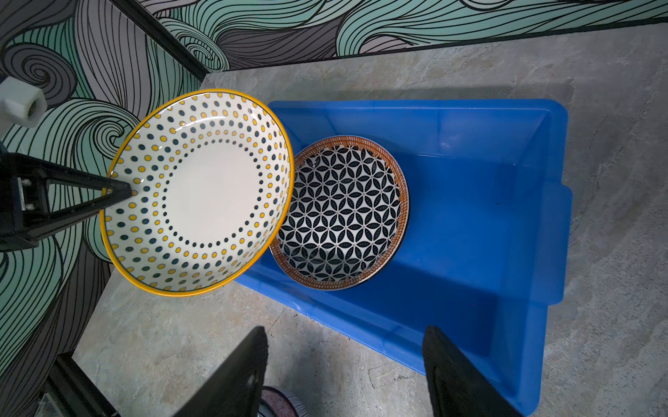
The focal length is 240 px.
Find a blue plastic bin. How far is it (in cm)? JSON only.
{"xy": [471, 277], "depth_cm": 27.1}
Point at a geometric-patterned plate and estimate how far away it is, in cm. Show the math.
Location: (342, 230)
Opposite edges: (323, 289), (365, 138)
Span in pixels = √((365 - 323)² + (289 - 138)²) = 157 px
True span ≈ 19.7 cm
Distance from the camera = focal length × true span / span in pixels = 240 × 19.7 / 157 = 30.1 cm
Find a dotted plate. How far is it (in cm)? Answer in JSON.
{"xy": [203, 161], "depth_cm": 27.3}
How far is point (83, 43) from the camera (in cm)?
49.3
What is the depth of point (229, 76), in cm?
61.7
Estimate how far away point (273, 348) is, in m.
0.34
